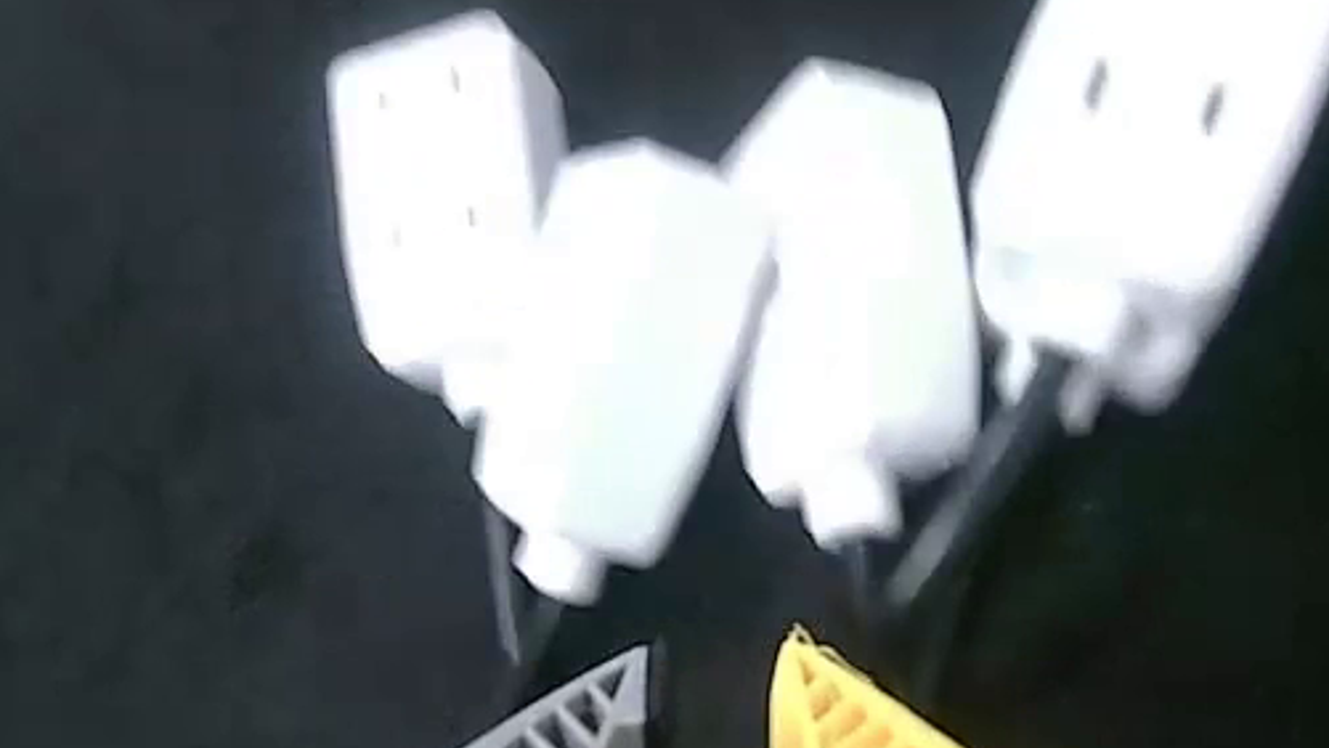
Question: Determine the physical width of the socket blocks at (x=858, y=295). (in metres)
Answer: around 0.025 metres

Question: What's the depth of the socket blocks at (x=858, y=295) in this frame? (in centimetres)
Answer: around 14.3 centimetres

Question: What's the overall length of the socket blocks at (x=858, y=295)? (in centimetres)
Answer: around 5.8 centimetres

